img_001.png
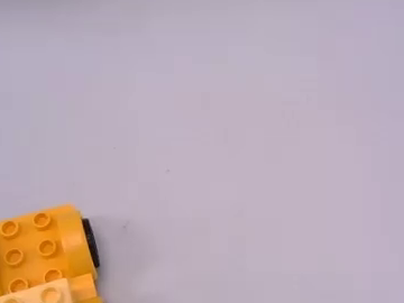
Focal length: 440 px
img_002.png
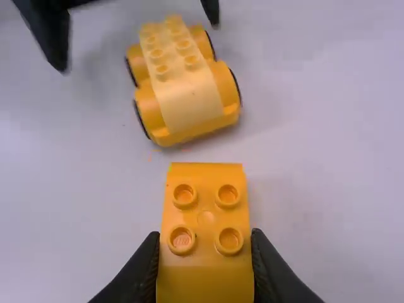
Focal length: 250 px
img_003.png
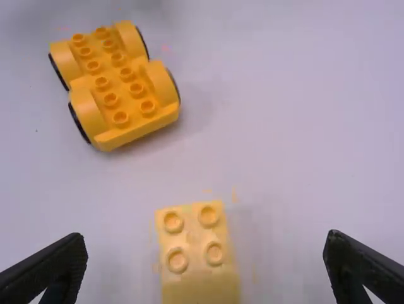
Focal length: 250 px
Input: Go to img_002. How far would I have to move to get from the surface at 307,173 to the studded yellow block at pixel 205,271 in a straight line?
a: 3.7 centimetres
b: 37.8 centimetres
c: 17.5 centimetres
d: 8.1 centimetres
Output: d: 8.1 centimetres
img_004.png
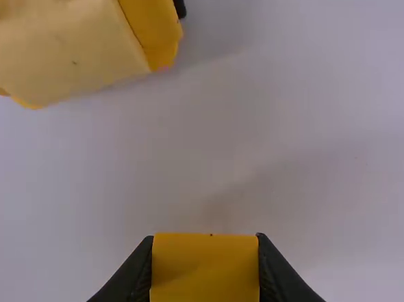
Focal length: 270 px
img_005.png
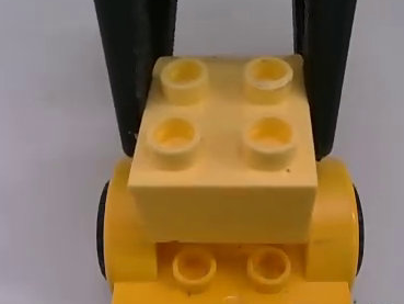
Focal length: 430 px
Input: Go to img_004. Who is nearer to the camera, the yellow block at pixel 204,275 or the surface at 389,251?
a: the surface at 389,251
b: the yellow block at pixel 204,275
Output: b: the yellow block at pixel 204,275
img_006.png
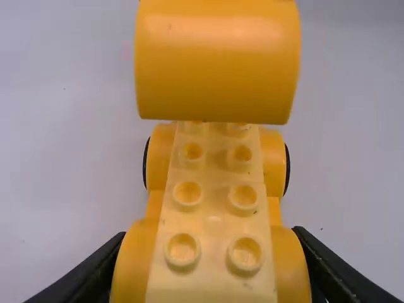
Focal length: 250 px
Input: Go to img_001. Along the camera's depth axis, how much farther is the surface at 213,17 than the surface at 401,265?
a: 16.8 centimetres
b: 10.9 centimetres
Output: b: 10.9 centimetres
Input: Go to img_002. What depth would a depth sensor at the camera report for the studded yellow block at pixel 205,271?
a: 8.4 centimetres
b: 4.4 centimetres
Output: a: 8.4 centimetres
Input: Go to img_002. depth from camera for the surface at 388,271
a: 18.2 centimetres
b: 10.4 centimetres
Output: b: 10.4 centimetres
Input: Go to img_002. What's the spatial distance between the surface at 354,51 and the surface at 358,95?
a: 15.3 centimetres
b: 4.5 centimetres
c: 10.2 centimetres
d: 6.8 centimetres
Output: b: 4.5 centimetres
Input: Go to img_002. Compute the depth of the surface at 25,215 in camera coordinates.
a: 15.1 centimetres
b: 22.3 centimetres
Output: a: 15.1 centimetres
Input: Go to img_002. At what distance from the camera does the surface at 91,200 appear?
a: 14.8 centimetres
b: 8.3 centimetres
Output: a: 14.8 centimetres
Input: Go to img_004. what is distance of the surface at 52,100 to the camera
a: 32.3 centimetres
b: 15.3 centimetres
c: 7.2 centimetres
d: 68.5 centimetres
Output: c: 7.2 centimetres
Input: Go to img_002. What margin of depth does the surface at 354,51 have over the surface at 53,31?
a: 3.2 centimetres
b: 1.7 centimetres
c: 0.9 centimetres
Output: a: 3.2 centimetres
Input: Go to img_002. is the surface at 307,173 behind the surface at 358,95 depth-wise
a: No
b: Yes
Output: a: No
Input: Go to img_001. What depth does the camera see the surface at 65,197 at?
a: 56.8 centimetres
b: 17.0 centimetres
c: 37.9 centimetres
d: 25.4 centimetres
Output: d: 25.4 centimetres
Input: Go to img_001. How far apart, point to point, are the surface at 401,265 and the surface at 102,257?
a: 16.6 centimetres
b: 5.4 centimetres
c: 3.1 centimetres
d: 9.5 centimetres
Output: a: 16.6 centimetres
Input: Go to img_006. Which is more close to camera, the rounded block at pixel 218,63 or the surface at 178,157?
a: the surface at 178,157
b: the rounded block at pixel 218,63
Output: b: the rounded block at pixel 218,63
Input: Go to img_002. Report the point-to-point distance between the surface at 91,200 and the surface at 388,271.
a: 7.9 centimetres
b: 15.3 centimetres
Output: b: 15.3 centimetres
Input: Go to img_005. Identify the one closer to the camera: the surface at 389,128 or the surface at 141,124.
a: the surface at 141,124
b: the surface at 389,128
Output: a: the surface at 141,124
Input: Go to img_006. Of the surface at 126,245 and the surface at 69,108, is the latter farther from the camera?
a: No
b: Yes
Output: b: Yes
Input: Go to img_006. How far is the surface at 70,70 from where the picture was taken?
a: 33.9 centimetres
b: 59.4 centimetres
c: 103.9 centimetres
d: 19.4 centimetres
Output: d: 19.4 centimetres
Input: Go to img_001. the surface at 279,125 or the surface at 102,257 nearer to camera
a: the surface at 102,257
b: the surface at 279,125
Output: a: the surface at 102,257
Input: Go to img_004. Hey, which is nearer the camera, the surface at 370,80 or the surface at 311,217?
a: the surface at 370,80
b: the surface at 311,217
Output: a: the surface at 370,80
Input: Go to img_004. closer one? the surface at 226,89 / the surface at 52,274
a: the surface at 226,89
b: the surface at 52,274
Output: a: the surface at 226,89
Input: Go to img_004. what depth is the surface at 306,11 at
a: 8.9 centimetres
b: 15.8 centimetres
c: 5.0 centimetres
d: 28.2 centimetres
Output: a: 8.9 centimetres
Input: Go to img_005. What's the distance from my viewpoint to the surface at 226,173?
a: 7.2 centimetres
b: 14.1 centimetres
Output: a: 7.2 centimetres
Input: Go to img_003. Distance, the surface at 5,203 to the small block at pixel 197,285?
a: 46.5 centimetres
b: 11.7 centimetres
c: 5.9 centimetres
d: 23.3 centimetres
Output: b: 11.7 centimetres
